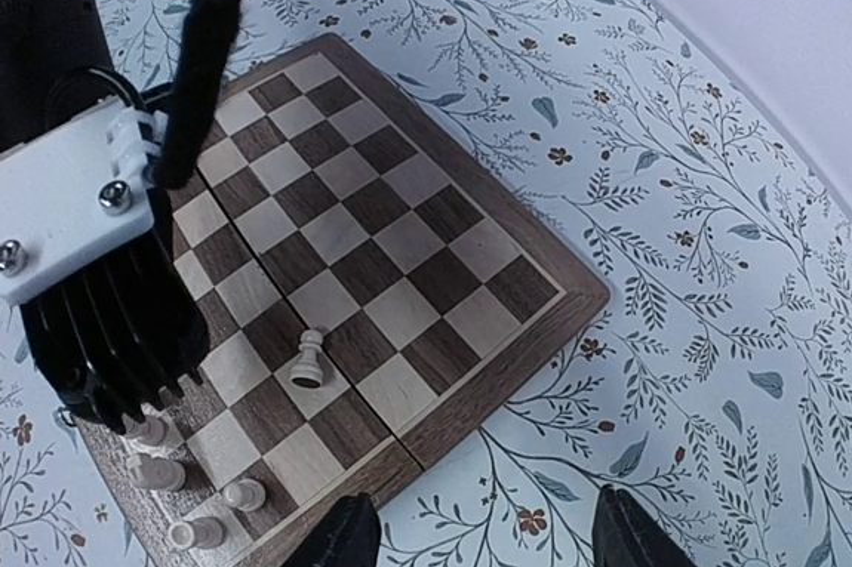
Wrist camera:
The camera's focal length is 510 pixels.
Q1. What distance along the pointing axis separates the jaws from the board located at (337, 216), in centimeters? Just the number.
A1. 20.3

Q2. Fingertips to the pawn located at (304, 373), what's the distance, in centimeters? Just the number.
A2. 15.4

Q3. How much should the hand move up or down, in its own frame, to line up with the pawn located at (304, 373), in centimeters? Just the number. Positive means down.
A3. 5.7

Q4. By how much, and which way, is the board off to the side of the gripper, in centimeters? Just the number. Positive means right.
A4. -8.0

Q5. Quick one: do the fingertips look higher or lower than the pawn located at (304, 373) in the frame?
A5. lower

